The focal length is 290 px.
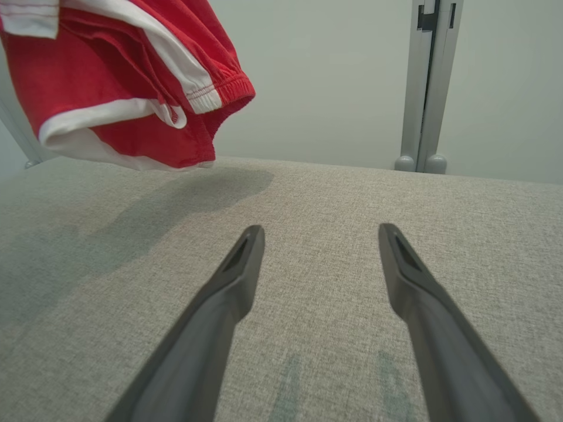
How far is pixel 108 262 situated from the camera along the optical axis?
0.771ft

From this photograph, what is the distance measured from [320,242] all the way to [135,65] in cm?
17.2

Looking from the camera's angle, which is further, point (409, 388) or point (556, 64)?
point (556, 64)

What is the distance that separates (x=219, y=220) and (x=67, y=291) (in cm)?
11.7

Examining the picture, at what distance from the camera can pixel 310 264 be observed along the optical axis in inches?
7.70

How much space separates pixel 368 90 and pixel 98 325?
51.3 centimetres

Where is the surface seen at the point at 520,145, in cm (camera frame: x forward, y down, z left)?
(46.8, -11.8, -42.6)

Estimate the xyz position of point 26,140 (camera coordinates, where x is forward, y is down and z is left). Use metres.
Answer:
(0.727, -0.168, 0.609)

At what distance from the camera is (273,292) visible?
7.21 inches

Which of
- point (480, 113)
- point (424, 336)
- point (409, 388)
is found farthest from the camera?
point (480, 113)

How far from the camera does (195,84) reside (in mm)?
208

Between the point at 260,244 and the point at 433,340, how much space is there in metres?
0.06

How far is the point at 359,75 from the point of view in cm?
50.2

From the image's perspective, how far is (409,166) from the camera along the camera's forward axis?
563 mm

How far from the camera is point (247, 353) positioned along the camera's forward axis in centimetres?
15.5

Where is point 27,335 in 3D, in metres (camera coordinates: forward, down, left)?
(0.193, 0.079, 0.161)

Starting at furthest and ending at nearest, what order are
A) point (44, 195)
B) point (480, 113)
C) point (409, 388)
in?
1. point (480, 113)
2. point (44, 195)
3. point (409, 388)

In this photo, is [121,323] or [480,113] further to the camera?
[480,113]

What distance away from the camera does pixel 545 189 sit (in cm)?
23.0

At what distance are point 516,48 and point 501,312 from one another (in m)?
0.46

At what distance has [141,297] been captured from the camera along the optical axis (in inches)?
7.86

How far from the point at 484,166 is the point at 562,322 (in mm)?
472

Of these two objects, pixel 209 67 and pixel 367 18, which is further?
pixel 367 18
